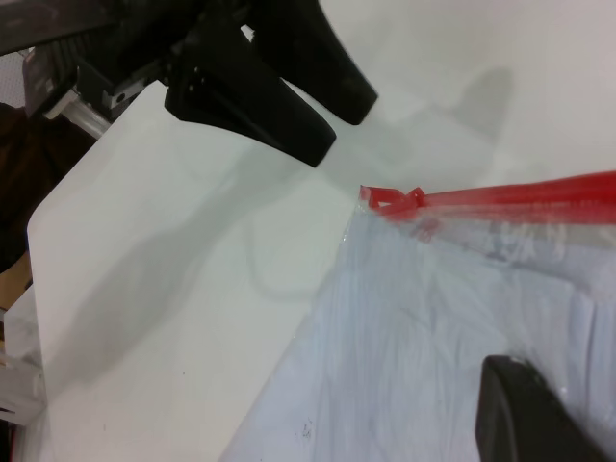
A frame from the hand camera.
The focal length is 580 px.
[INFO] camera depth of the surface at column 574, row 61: 0.36m
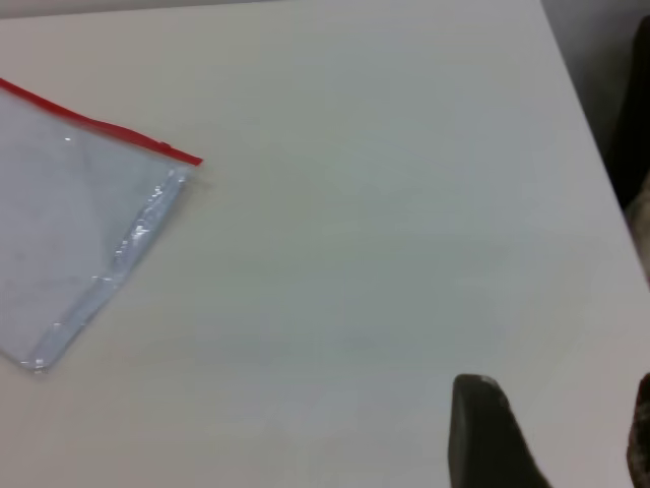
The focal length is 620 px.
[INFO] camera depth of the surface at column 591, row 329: 0.50m
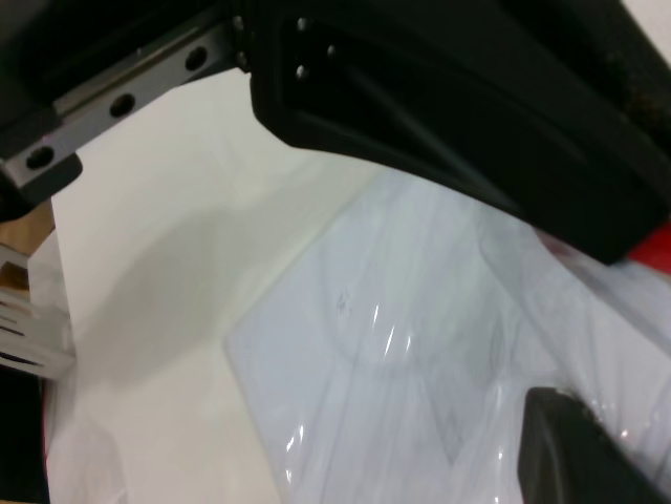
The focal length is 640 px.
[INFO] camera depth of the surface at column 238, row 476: 0.35m
